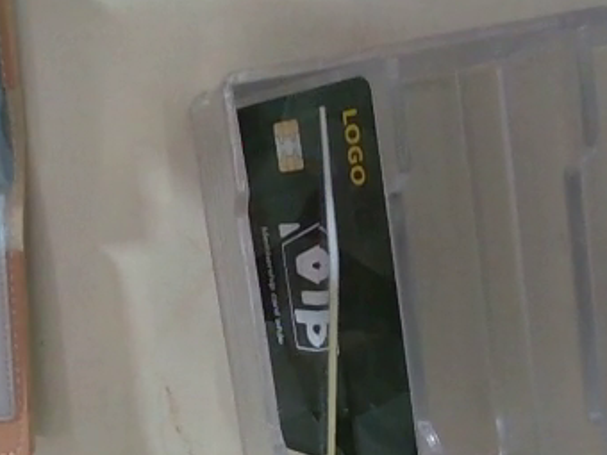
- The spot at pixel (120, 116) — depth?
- 18.6 centimeters
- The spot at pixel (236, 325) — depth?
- 18.8 centimeters
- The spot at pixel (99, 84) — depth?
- 18.6 centimeters
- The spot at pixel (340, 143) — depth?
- 13.8 centimeters
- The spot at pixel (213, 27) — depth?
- 18.2 centimeters
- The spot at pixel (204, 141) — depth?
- 18.5 centimeters
